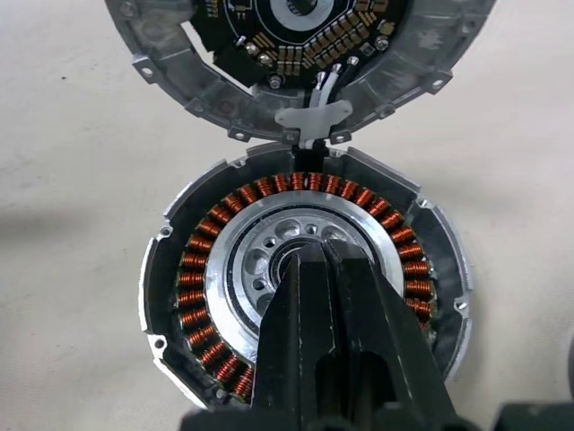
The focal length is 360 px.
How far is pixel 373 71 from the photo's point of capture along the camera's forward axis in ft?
0.313

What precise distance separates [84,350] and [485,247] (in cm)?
15.7

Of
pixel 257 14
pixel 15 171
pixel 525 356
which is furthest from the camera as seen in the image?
pixel 15 171

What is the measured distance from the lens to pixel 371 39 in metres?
0.090

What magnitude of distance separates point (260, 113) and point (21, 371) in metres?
0.123

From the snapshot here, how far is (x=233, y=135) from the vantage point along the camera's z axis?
110 millimetres

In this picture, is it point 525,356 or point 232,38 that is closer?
point 232,38

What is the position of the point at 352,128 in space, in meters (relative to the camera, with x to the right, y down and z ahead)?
(0.021, -0.028, 0.109)

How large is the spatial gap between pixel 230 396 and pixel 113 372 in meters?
0.052

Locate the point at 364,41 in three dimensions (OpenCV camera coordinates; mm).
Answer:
(21, -46, 91)

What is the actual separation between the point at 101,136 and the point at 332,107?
13.3cm

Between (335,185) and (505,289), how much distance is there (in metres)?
0.076

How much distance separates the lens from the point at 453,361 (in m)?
0.095

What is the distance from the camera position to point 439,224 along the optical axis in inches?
4.60

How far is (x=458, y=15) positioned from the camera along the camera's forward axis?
0.082 metres

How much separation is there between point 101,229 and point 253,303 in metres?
0.086

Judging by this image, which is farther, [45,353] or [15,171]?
[15,171]

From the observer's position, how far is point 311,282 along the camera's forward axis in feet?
0.242

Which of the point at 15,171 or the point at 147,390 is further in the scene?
the point at 15,171

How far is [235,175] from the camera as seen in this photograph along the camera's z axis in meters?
0.127

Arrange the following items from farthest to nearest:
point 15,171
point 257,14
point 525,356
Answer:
point 15,171, point 525,356, point 257,14

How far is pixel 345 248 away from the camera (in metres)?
0.088

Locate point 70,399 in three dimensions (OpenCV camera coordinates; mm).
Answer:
(-73, 62, 118)
